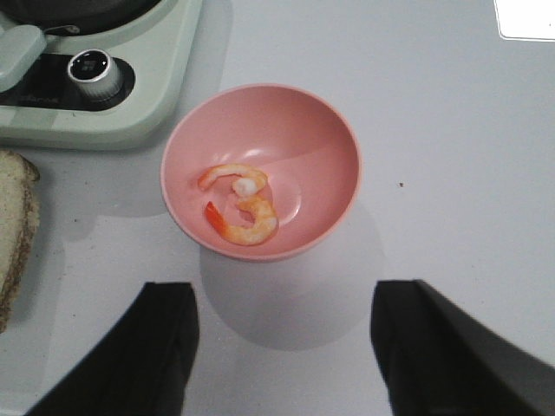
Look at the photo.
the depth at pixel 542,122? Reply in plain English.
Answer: The distance from the camera to pixel 542,122 is 35.8cm.
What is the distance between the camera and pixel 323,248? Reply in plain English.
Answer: Pixel 323,248 appears at a camera distance of 32.1cm.
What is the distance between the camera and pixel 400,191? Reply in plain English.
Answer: From the viewpoint of this photo, pixel 400,191 is 33.8cm away.
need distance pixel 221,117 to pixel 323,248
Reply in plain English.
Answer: Going straight from pixel 221,117 to pixel 323,248 covers 12.5cm.
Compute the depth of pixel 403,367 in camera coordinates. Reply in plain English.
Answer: In camera coordinates, pixel 403,367 has a depth of 8.4cm.
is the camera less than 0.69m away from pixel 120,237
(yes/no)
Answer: yes
